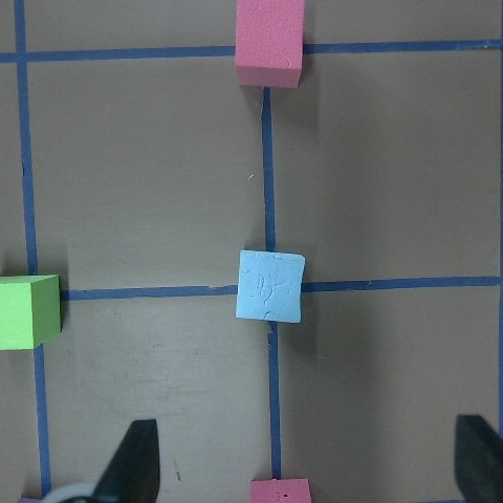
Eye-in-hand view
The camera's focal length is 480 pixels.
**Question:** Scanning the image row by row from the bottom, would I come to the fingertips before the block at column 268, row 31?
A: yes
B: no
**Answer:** A

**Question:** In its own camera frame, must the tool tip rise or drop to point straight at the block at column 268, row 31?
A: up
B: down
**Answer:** A

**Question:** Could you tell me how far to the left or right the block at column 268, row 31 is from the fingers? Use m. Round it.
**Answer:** left by 0.01 m

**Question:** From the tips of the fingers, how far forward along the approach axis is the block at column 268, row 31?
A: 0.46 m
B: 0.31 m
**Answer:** B

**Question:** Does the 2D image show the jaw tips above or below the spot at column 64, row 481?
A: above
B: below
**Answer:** A

